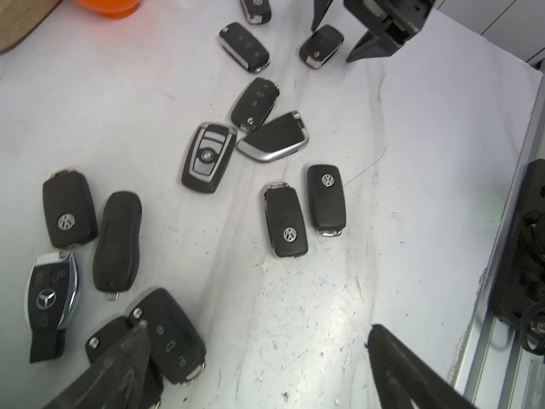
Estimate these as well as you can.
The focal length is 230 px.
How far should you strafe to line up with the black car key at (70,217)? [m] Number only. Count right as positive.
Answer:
-0.150
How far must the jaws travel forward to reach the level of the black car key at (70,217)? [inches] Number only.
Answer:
4.0
